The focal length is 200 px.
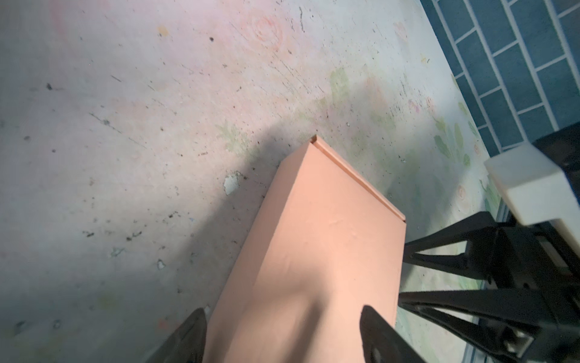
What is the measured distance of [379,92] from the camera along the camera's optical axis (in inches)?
10.56

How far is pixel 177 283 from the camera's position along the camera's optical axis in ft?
0.38

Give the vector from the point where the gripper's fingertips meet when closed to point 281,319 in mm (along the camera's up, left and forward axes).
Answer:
(-2, -1, 2)

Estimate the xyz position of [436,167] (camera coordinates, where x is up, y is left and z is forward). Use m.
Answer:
(0.044, -0.235, 0.310)

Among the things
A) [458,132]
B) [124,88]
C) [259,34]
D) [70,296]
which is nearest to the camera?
[70,296]

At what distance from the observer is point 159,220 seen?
118 mm

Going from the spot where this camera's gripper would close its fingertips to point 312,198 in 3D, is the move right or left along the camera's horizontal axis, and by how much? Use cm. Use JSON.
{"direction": "right", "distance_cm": 1.9}

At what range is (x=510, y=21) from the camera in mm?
397

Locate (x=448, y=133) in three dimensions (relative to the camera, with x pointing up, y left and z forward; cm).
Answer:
(10.6, -29.3, 35.9)

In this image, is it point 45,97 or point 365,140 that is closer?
point 45,97

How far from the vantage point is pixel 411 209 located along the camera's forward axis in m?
0.25

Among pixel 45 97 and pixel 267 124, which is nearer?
pixel 45 97

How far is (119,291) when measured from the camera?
10.3cm

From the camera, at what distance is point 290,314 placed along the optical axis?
98 millimetres

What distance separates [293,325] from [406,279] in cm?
18.0

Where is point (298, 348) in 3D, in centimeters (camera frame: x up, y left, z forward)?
(-6.7, -0.8, 9.7)

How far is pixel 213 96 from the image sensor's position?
0.15m

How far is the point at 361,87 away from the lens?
24.9 cm

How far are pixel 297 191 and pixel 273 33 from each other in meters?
0.16

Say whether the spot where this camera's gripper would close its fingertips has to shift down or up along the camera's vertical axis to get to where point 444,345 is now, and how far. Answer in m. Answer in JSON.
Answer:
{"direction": "down", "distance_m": 0.106}

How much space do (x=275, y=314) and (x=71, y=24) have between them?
7.25 inches

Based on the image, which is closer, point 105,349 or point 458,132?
point 105,349

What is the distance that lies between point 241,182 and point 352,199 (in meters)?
0.08

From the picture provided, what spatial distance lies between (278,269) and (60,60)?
156 millimetres

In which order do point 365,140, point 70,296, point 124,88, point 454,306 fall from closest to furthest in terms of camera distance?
1. point 70,296
2. point 124,88
3. point 454,306
4. point 365,140

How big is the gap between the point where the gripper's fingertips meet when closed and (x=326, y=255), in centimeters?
4.0

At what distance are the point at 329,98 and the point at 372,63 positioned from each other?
0.379 feet
